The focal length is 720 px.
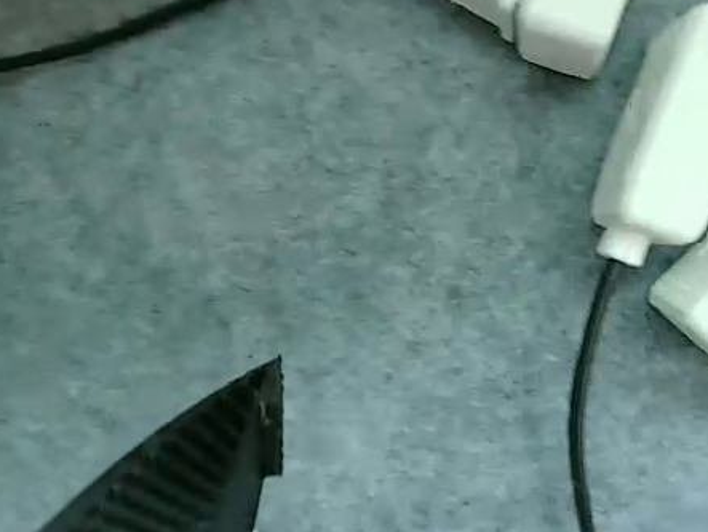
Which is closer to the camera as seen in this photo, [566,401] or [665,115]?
[665,115]

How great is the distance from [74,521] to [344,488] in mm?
118

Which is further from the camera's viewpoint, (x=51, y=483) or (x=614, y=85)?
(x=51, y=483)

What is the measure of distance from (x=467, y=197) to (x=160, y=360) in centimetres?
9.8

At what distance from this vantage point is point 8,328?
0.697ft

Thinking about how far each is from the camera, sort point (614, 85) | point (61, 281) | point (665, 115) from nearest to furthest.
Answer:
point (665, 115) → point (614, 85) → point (61, 281)

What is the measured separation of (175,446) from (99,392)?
118 mm

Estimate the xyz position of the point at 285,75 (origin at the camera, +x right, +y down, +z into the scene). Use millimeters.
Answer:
(-19, -52, 198)

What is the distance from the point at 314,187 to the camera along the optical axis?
0.647ft

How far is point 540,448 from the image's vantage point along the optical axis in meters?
0.19

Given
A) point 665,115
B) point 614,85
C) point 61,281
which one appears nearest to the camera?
point 665,115

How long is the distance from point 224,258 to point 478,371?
0.250 feet

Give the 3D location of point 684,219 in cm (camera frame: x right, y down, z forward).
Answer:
(7.0, -1.0, 15.8)

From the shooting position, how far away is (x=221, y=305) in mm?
202

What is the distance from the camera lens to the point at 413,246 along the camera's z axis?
193mm

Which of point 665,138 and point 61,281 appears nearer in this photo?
point 665,138

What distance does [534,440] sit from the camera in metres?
0.19

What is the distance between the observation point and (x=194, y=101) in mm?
202

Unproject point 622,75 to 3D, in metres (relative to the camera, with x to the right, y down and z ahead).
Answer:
(0.067, -0.047, 0.185)

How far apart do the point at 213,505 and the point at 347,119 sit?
0.12 metres

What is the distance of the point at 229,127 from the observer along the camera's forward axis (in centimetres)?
20.1

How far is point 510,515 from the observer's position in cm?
18.9

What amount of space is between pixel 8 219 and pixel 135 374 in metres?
0.06
